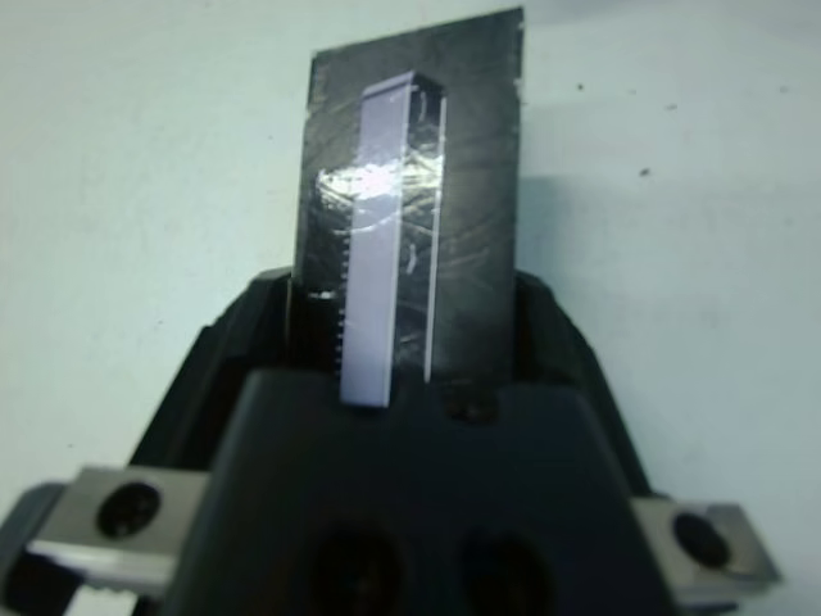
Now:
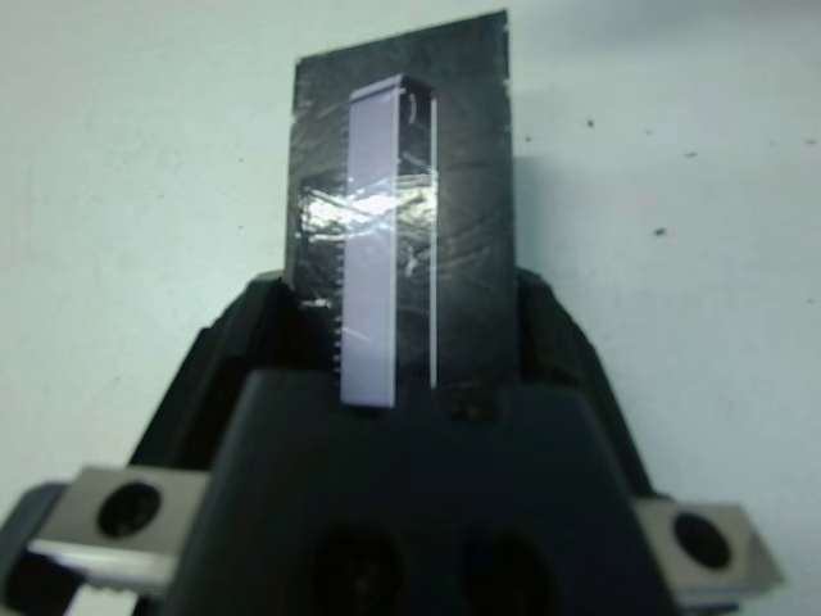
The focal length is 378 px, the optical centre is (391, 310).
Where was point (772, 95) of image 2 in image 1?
[755, 50]
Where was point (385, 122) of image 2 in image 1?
moved
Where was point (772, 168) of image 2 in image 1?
[754, 107]
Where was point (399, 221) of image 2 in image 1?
moved
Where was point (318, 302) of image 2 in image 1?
moved
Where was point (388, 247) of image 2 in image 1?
moved
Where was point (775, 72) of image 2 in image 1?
[758, 32]
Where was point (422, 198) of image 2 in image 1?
moved
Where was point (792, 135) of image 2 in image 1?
[772, 80]
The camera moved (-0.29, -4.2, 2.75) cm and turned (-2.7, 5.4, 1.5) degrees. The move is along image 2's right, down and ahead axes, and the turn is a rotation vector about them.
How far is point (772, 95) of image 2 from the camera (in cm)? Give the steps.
In image 1: (755, 50)
Lens distortion: too large to triangulate
Depth by eye ≈ 12.8 cm
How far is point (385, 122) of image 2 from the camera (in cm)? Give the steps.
In image 1: it moved, so can't triangulate
Depth by eye ≈ 9.6 cm
